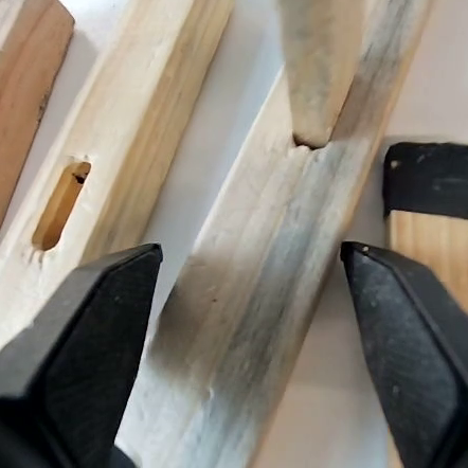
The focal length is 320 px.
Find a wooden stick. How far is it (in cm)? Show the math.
Location: (89, 203)
Edge pixels: (37, 178), (142, 232)
Apparent size = sqrt((142 - 37)^2 + (232 - 178)^2) = 118 px
Physical size ≈ 4.1 cm
Distance = focal length * physical size / apparent size = 320 * 4.1 / 118 = 11.1 cm
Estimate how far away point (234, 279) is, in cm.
9.2
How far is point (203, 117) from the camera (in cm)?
13.5
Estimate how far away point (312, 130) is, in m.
0.09
